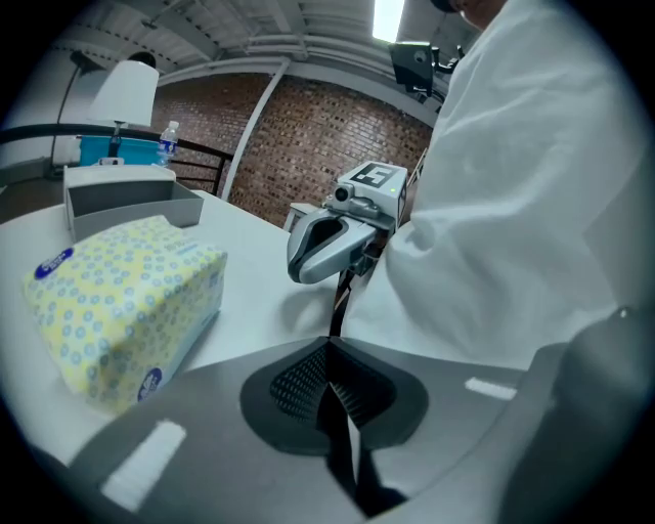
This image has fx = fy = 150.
* **farthest of pixel x=268, y=301 and pixel x=337, y=254:** pixel x=268, y=301
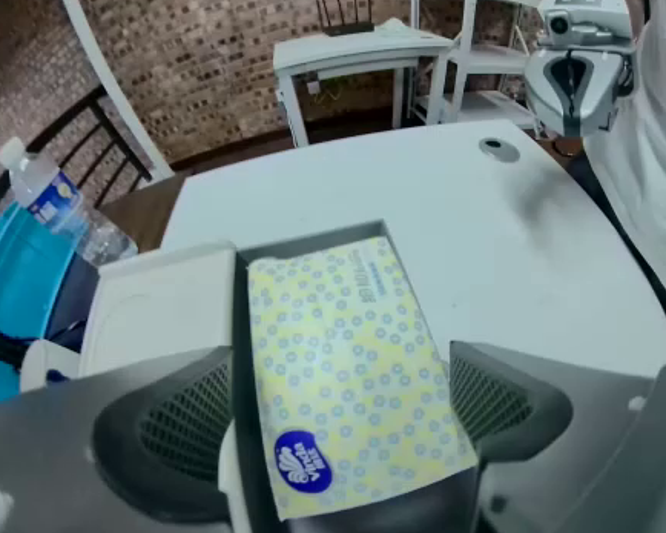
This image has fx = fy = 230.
* **farthest of pixel x=362, y=255 and pixel x=200, y=178:** pixel x=200, y=178
